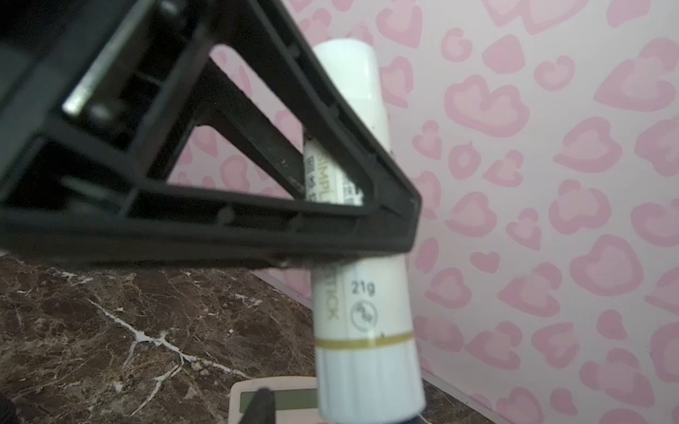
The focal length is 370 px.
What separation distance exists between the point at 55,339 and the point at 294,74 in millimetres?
538

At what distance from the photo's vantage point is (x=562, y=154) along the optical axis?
44.7 centimetres

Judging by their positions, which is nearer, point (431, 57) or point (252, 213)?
point (252, 213)

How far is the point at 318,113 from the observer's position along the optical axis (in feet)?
0.265

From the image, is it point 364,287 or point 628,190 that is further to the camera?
point 628,190

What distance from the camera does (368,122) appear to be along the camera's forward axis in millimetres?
97

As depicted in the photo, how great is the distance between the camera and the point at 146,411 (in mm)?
422

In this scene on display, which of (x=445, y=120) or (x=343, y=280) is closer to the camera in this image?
(x=343, y=280)

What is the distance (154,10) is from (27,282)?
0.621m

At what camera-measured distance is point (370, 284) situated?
0.088 m

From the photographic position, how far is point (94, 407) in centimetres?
41.0

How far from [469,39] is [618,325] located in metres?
0.377

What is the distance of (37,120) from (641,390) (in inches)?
25.12

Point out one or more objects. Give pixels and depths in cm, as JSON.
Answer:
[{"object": "white glue stick", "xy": [366, 310], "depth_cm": 8.7}]

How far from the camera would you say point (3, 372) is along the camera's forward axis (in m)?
0.412

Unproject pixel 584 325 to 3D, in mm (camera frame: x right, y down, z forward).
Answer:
(309, 131, 493)

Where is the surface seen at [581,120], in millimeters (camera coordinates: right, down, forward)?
(283, -102, 429)

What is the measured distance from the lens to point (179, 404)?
440 mm
